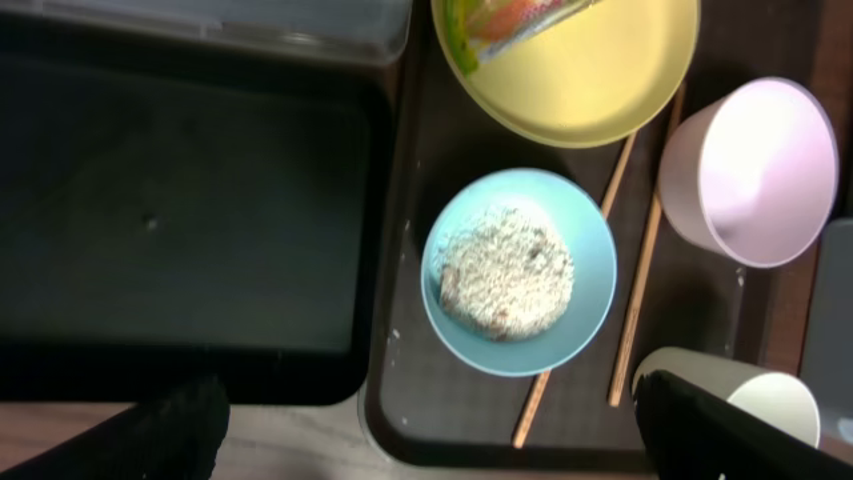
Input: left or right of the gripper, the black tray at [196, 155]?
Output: left
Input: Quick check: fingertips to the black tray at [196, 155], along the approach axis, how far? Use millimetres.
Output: approx. 180 millimetres
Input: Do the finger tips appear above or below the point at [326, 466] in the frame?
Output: above
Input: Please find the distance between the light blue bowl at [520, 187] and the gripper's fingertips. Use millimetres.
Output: approx. 194 millimetres
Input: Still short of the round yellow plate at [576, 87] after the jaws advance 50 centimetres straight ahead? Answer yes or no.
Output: no
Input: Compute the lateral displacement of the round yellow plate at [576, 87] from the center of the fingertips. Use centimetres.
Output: right 10.0 centimetres
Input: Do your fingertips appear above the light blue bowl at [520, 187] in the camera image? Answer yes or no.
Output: no
